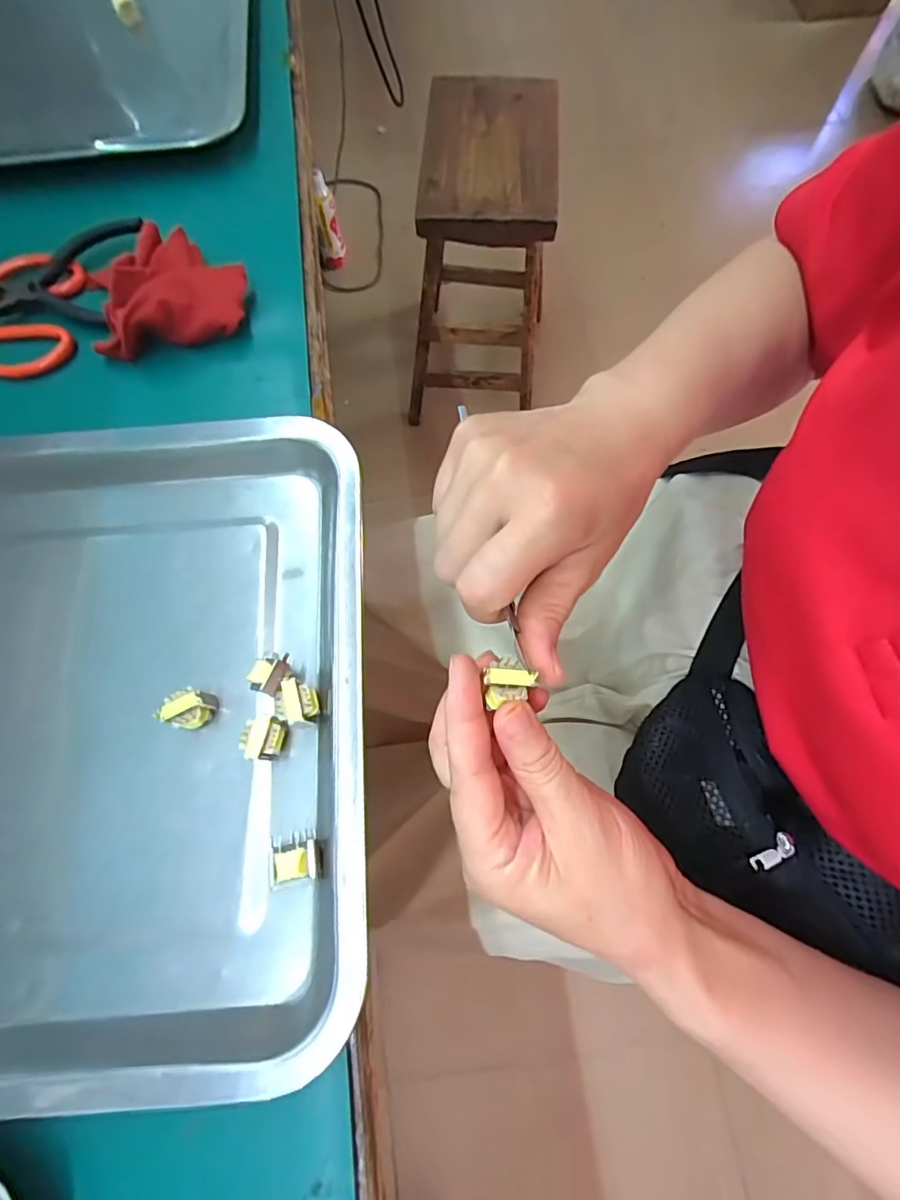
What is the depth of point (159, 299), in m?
0.304
